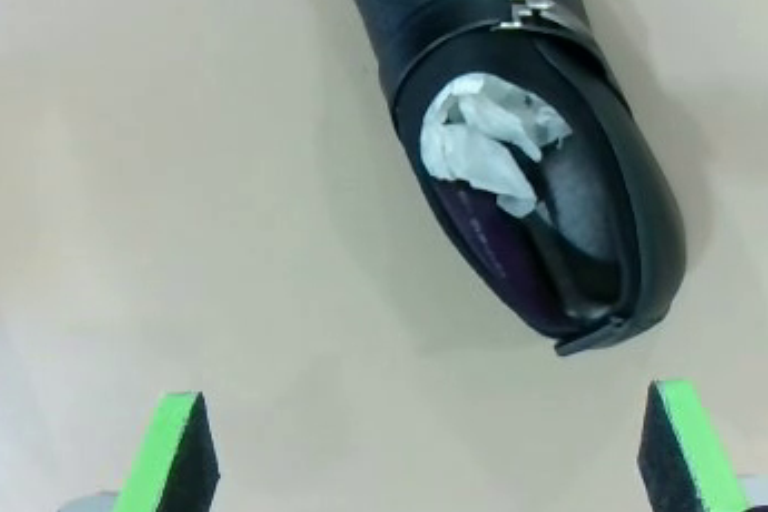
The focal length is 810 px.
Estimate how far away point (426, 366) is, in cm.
40.7
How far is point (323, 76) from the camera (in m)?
0.401
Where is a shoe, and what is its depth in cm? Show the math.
Pixel: (508, 3)
Edge pixels: (388, 101), (585, 14)
Span in pixels = sqrt((585 - 388)^2 + (101 - 14)^2) = 215 px
Real span ≈ 8.0 cm
Depth = focal length * real span / span in pixels = 810 * 8.0 / 215 = 30.1 cm
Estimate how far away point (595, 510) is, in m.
0.384
